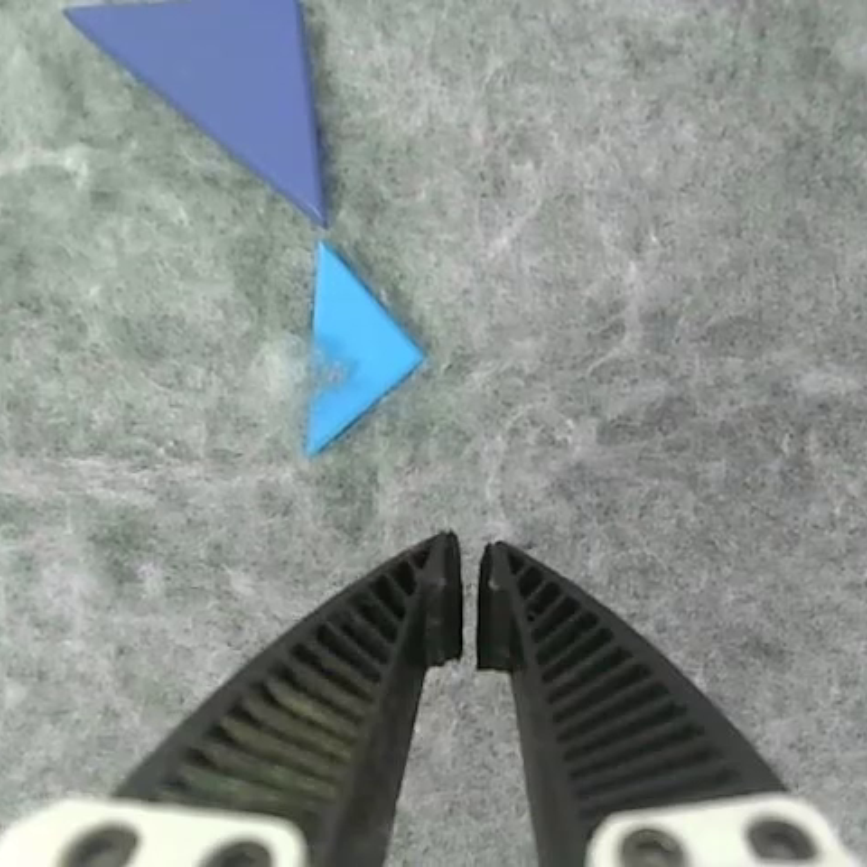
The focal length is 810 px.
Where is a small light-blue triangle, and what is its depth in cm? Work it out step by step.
Position in the image: (351, 362)
Endpoints: (314, 348), (422, 355)
Size in the image = sqrt((422 - 314)^2 + (355 - 348)^2) = 108 px
True size: about 2.4 cm
Depth = focal length * true size / size in the image = 810 * 2.4 / 108 = 18.0 cm
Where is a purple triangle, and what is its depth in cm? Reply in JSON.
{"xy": [230, 74], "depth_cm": 17.5}
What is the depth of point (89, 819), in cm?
7.0
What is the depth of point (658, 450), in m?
0.196
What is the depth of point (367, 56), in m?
0.185
